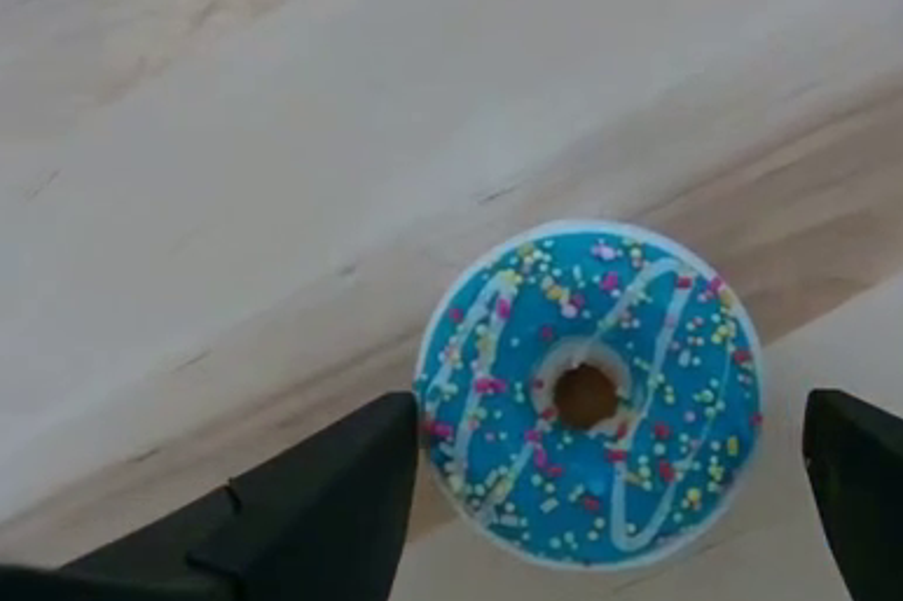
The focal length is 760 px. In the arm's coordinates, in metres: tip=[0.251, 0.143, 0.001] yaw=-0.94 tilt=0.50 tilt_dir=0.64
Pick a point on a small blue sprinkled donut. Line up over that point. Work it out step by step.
Small blue sprinkled donut: pixel (590, 396)
Where the gripper would land: (618, 430)
Offset right in the picture ~ -0.004 m
Offset up in the picture ~ 0.004 m
Picture right, in the arm's axes = (cos(yaw), sin(yaw)) = (cos(-0.94), sin(-0.94)) = (0.590, -0.808)
Picture up, in the arm's axes = (-sin(yaw), cos(yaw)) = (0.808, 0.590)
Move = offset right * picture right + offset up * picture up = -0.004 * (0.590, -0.808) + 0.004 * (0.808, 0.590) = (0.001, 0.006) m
Target = tip + move = (0.251, 0.143) + (0.001, 0.006) = (0.252, 0.149) m
Distance to move = sqrt(0.001**2 + 0.006**2) = 0.006 m
Lined up before moving (within 0.02 m)? 0.006 < 0.02, so yes
